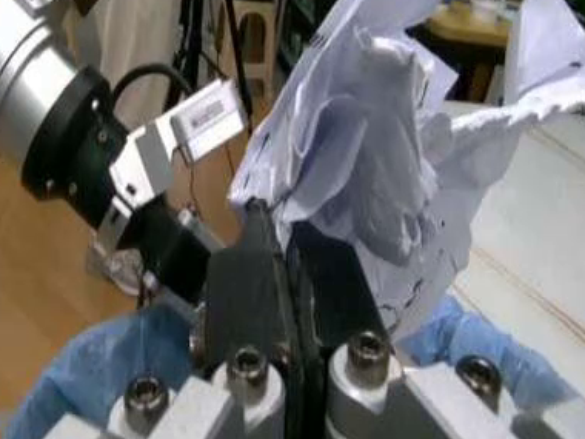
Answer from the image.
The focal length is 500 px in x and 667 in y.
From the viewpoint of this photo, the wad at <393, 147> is 14 cm away.
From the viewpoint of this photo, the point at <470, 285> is 51 cm away.
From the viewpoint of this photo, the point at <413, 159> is 14 cm away.
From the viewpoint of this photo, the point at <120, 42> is 130 cm away.
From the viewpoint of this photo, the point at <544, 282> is 55 cm away.
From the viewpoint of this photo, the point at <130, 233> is 29 cm away.
